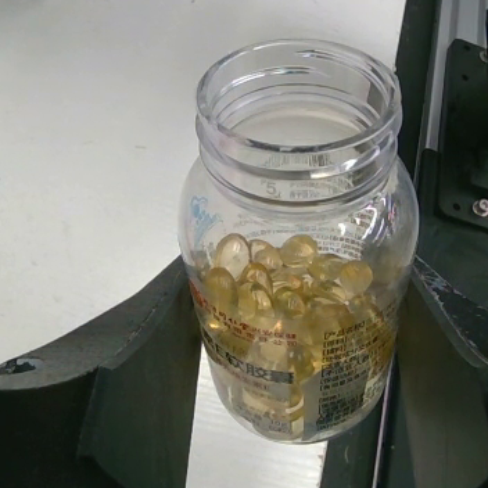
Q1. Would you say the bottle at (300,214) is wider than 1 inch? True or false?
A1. True

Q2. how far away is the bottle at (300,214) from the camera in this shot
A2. Depth: 3.9 inches.

